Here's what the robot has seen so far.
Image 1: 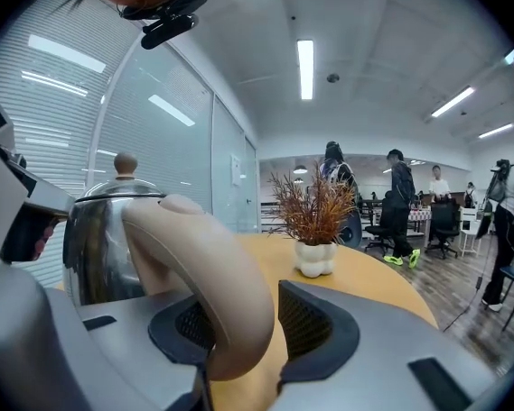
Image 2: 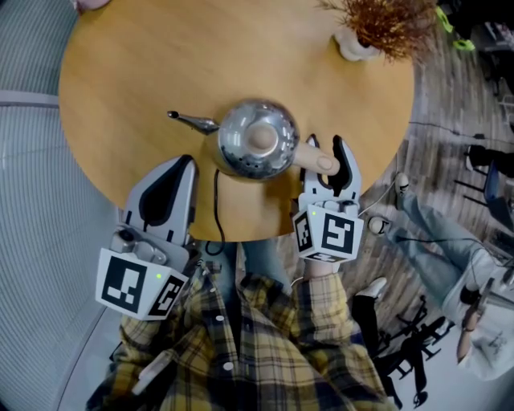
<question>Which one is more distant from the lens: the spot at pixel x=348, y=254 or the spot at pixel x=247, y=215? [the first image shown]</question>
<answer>The spot at pixel x=247, y=215.</answer>
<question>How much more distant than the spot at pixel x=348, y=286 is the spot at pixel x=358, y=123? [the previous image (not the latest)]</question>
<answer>~8.7ft.</answer>
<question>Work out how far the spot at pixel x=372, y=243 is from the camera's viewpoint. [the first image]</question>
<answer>~7.1ft.</answer>
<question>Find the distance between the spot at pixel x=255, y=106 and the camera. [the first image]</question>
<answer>~10.4ft.</answer>
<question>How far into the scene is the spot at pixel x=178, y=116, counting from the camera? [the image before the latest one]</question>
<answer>~3.1ft.</answer>
